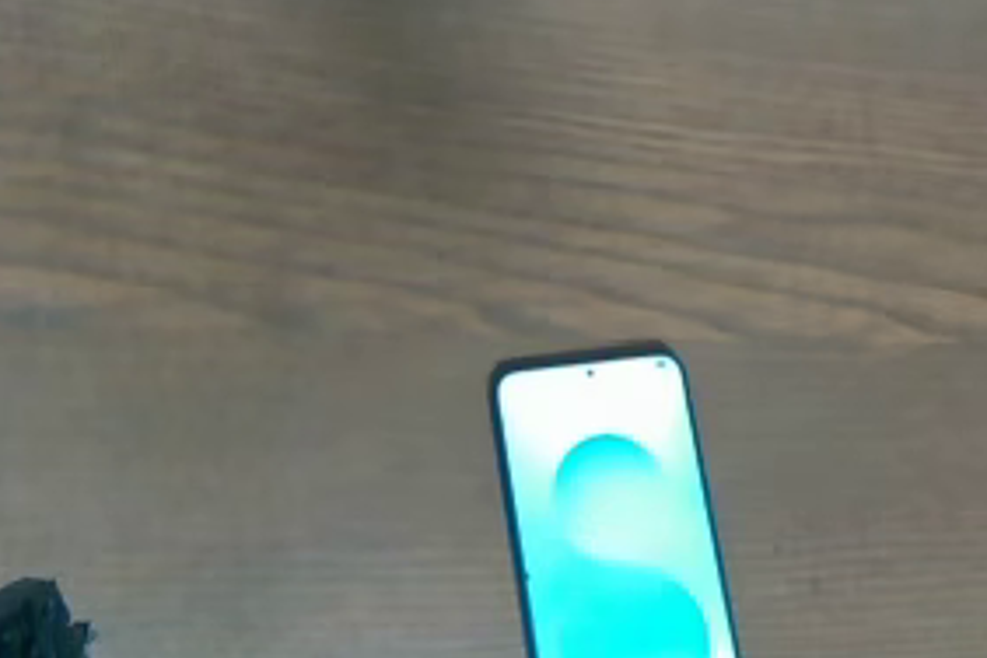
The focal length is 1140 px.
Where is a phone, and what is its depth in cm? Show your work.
Position in the image: (607, 502)
Endpoints: (523, 602), (719, 567)
Span in pixels = √((719 − 523)² + (602 − 567)²) = 199 px
Actual span ≈ 7.3 cm
Depth = focal length × actual span ÷ span in pixels = 1140 × 7.3 ÷ 199 = 41.8 cm
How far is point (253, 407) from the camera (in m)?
0.388
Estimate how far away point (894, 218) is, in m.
0.493
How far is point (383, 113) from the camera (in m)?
0.435
